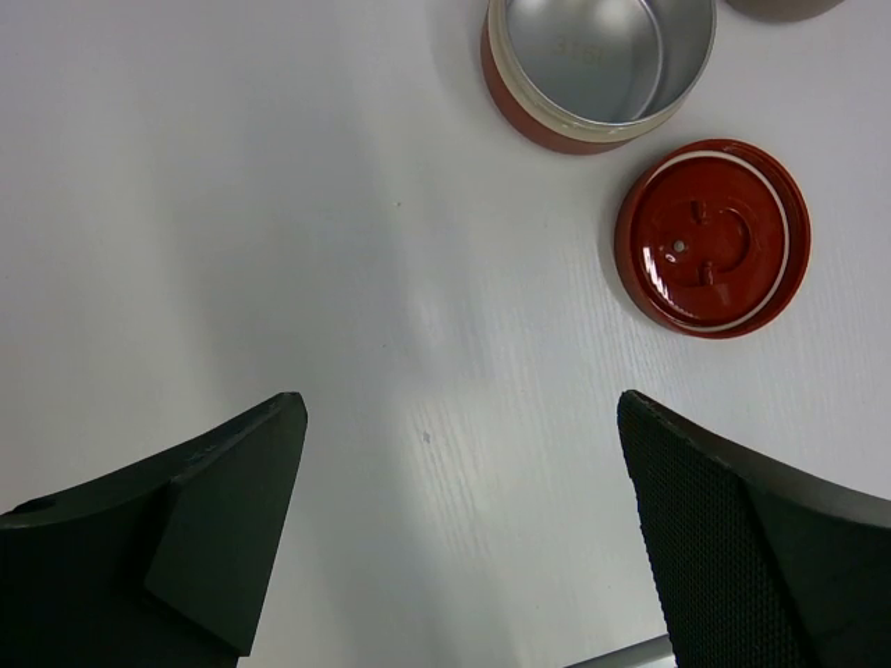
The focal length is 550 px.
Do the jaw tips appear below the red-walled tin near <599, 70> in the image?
Yep
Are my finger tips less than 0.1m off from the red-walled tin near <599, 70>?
Nope
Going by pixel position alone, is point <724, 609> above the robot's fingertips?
Nope
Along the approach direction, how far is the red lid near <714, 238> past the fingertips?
17.6cm
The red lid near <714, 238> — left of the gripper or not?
Nope
